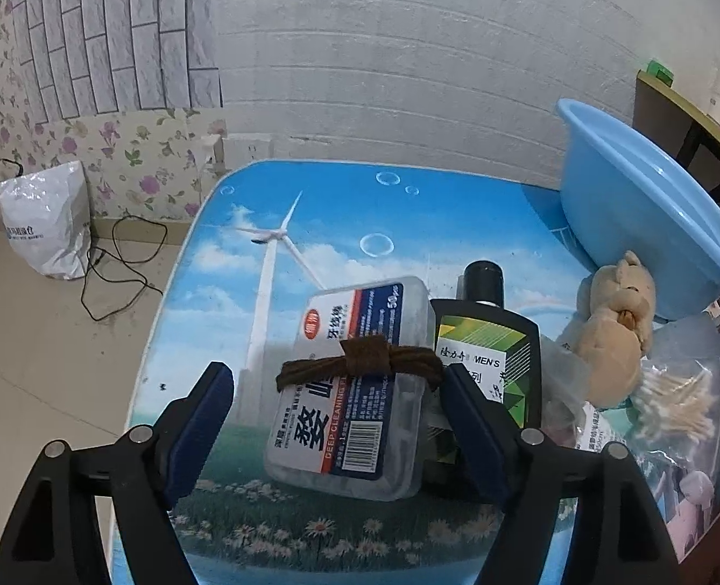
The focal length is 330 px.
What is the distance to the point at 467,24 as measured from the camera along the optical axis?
1.395 feet

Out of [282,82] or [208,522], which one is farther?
[282,82]

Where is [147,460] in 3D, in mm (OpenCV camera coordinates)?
(-50, 41, 59)

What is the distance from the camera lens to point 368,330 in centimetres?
11.9

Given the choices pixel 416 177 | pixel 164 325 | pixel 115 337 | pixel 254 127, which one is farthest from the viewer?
pixel 115 337

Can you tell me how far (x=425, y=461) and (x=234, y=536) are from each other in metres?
0.080

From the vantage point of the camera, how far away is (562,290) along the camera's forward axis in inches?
7.86

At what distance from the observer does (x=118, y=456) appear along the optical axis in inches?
2.18

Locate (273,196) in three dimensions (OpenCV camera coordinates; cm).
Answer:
(-6.2, -7.0, 22.7)

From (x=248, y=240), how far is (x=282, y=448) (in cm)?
13.3

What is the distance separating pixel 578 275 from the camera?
0.212 meters

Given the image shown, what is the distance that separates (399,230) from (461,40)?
505 millimetres

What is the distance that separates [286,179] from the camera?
0.242 metres

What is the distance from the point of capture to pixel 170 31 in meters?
0.417

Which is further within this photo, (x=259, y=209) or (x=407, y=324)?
(x=259, y=209)

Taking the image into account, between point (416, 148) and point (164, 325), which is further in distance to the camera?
point (416, 148)

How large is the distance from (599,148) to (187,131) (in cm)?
76.4

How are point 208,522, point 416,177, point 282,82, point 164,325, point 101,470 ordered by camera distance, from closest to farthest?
point 101,470
point 208,522
point 164,325
point 416,177
point 282,82

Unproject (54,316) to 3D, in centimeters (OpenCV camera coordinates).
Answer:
(-91.0, 8.6, 67.2)

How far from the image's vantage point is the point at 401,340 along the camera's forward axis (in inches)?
4.41

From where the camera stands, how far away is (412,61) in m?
0.498

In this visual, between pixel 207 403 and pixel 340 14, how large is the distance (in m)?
0.623

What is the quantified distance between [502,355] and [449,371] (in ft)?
0.152
